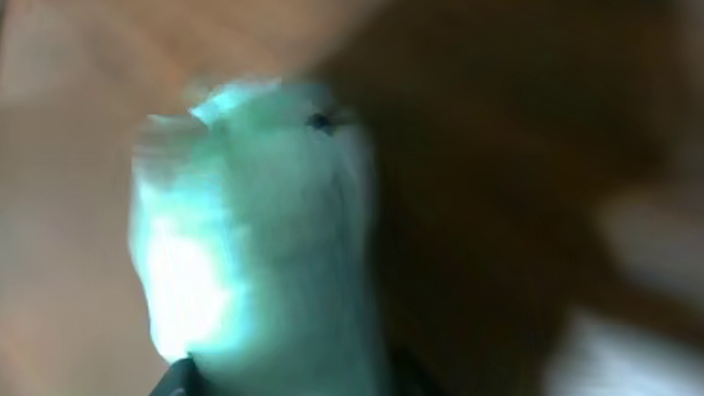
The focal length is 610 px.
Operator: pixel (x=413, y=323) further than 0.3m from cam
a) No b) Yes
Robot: a) No
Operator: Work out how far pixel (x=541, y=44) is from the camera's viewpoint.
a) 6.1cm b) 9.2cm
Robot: b) 9.2cm
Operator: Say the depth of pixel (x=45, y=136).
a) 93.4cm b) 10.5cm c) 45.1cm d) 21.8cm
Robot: d) 21.8cm
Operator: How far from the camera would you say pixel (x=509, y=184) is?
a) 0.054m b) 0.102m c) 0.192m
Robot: b) 0.102m
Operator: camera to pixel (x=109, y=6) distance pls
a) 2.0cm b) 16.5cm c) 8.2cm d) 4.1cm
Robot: b) 16.5cm
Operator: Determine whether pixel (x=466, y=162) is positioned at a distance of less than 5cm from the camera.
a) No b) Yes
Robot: a) No
